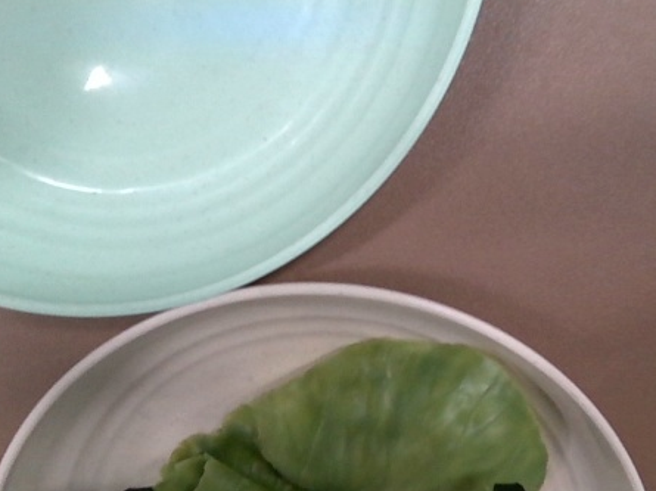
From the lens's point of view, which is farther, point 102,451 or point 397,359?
point 102,451

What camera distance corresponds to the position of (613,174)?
6.10 inches

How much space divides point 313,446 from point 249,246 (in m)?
0.055

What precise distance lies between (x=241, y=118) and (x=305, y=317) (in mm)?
55

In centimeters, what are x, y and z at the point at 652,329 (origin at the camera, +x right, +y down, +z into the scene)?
(9.6, 2.5, 16.1)

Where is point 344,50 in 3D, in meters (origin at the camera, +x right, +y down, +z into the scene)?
(0.004, -0.049, 0.146)

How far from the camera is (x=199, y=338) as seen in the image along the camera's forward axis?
0.513 feet

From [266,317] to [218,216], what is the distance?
30 millimetres

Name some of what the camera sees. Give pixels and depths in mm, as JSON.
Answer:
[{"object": "beige plate", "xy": [112, 416], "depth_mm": 164}, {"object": "green lettuce leaf", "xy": [361, 475], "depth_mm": 148}]

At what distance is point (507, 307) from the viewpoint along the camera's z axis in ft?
0.532

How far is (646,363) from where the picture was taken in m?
0.162

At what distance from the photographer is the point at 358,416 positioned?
5.78 inches

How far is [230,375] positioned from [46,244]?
0.060 metres

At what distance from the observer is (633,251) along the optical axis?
15.8cm

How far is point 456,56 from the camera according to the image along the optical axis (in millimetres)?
126

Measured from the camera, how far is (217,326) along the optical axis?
6.08 inches
